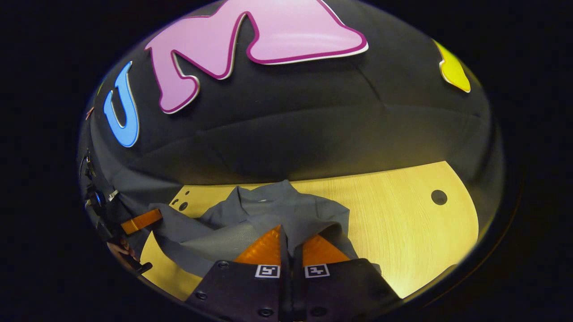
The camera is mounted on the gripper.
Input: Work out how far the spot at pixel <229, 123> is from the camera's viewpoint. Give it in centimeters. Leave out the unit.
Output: 23.6
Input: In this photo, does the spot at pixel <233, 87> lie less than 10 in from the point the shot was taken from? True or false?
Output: true
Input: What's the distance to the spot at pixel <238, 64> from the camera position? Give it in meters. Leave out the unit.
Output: 0.143
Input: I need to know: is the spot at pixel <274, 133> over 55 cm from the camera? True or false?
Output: false
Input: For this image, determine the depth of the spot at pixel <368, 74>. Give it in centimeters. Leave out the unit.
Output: 14.2
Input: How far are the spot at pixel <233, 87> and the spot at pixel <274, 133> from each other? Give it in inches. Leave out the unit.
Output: 4.7
